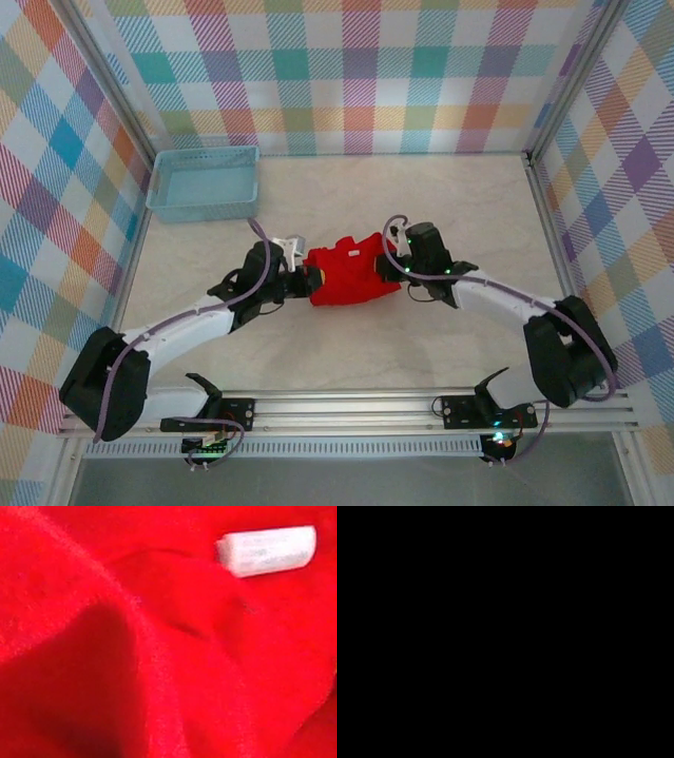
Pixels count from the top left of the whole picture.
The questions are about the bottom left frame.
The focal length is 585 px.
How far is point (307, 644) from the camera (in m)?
0.155
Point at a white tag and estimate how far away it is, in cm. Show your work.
Pixel: (264, 549)
Opposite edges: (265, 530), (270, 573)
Size in the image = sqrt((270 - 265)**2 + (573 - 530)**2) = 43 px
True size ~ 1.1 cm
Distance = focal length * true size / size in the image = 585 * 1.1 / 43 = 15.0 cm
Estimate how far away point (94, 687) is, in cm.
7.5
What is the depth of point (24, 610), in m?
0.069
